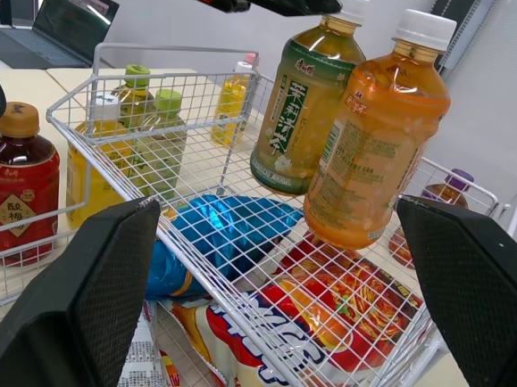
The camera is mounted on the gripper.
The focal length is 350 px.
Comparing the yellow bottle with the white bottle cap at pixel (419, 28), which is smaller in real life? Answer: the white bottle cap
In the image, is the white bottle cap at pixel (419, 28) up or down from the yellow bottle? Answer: up
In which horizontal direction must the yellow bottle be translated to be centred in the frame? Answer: left
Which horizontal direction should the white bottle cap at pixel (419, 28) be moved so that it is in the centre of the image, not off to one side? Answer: left
